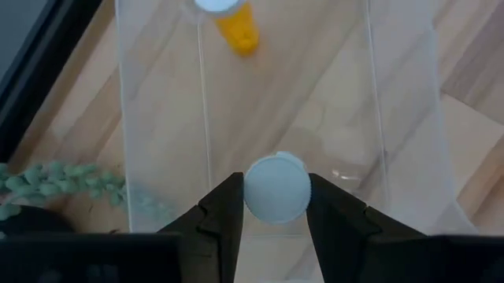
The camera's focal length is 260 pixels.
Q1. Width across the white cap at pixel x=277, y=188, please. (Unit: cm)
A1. 2.6cm.

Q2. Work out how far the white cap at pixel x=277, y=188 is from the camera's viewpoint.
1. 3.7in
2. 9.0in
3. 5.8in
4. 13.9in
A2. 1

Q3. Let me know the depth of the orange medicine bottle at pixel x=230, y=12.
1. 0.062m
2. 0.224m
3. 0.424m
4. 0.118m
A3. 4

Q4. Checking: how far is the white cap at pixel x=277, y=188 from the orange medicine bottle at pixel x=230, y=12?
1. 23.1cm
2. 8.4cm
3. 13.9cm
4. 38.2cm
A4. 2

